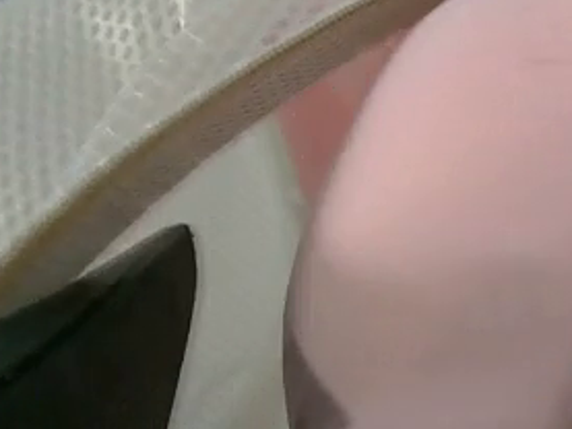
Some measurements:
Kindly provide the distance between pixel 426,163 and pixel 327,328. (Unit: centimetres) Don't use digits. three centimetres
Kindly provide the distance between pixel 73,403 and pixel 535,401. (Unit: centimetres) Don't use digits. five centimetres
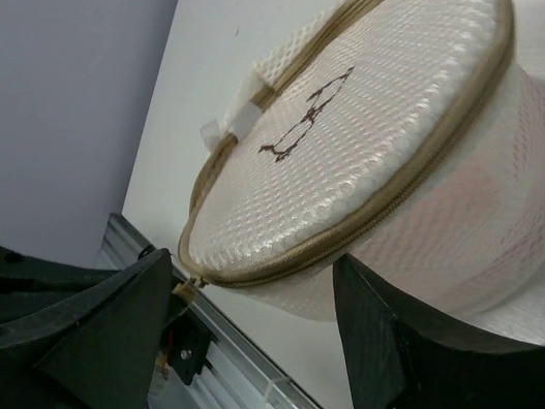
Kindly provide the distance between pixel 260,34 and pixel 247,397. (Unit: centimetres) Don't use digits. thirty-nine centimetres
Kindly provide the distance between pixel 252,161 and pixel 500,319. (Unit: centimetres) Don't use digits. seventeen centimetres
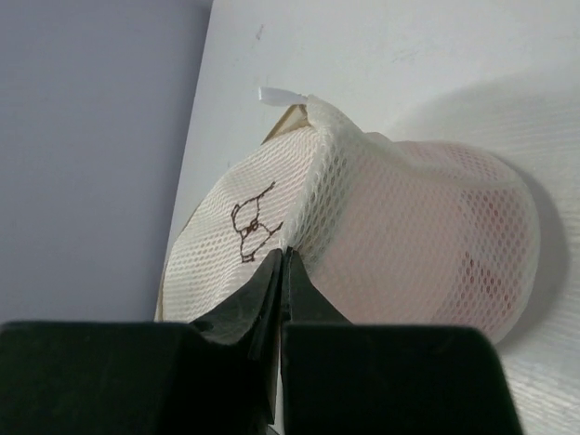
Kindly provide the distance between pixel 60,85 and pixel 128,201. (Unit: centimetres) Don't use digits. twenty-four centimetres
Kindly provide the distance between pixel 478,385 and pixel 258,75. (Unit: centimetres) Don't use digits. fifty-eight centimetres
